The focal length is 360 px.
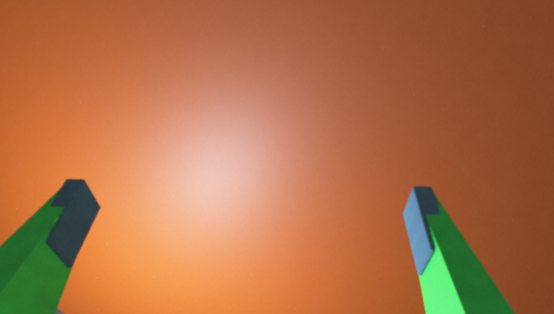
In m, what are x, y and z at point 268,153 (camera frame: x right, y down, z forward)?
(-0.010, -0.004, 0.429)

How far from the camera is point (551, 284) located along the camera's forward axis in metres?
0.428

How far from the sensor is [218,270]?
537 mm

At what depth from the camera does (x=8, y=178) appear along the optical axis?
539 mm

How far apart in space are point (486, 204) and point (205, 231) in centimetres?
35.6

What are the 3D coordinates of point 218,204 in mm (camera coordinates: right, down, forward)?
(-77, 63, 480)

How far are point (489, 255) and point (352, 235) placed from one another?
0.166 meters

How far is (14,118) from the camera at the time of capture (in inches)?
19.13

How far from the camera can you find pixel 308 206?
451 millimetres

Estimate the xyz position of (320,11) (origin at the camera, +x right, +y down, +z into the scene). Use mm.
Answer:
(42, -138, 347)

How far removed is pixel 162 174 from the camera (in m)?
0.477

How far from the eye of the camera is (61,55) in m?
0.429

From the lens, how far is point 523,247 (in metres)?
0.414

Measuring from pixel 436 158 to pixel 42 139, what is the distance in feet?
1.620

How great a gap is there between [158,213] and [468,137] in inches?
15.84

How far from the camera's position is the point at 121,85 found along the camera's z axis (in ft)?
1.409
